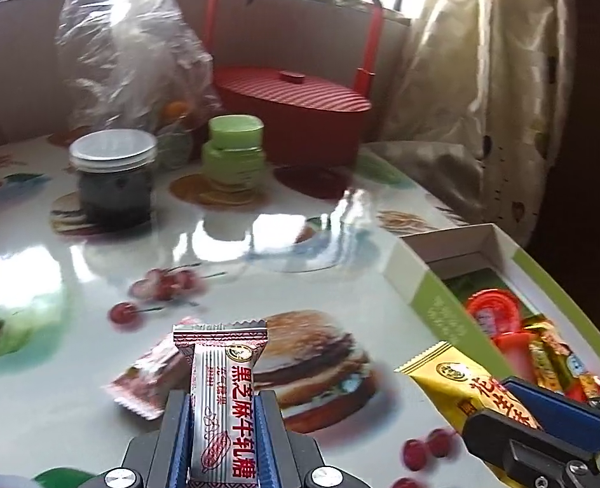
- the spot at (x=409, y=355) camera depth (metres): 0.252
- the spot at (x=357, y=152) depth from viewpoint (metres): 0.518
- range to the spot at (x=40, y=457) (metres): 0.136
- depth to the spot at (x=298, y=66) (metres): 0.635
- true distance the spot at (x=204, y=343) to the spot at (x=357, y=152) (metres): 0.439
